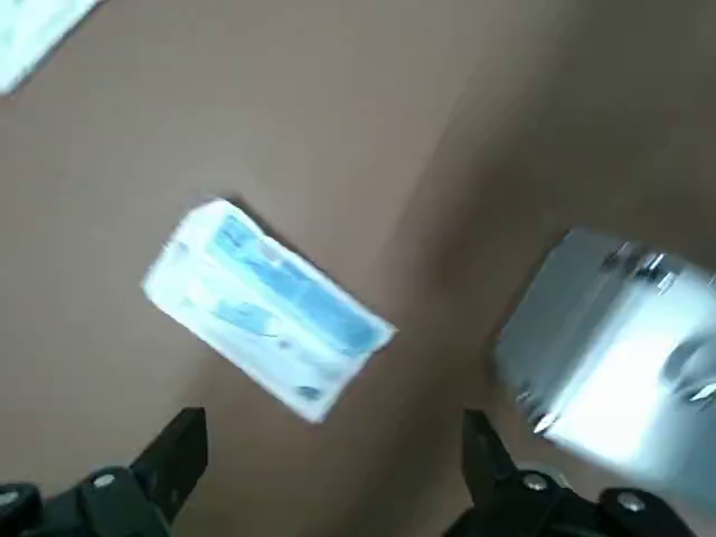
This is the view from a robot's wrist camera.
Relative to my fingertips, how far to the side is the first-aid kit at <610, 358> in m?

0.187 m to the right

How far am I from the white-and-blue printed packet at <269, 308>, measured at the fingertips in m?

0.320 m

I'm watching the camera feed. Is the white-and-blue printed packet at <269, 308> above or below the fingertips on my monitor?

above

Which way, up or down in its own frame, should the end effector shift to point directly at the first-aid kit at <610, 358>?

down

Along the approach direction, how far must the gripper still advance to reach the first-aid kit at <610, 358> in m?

0.156 m

